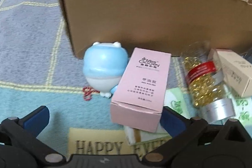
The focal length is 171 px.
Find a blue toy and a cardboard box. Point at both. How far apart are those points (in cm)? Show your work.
Blue toy: pixel (105, 69), depth ≈ 15.4 cm
Cardboard box: pixel (163, 16), depth ≈ 14.2 cm
Difference across the image ≈ 7.0 cm
Depth difference = 15.4 − 14.2 = 1.2 cm
Distance = √(difference across the image² + depth difference²) = √(7.0² + 1.2²) = 7.1 cm
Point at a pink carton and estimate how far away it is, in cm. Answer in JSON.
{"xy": [143, 87], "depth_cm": 13.1}
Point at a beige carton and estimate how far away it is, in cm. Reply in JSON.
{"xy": [240, 74], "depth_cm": 13.5}
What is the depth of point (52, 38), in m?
0.22
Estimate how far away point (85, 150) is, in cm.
14.7
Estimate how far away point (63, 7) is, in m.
0.14
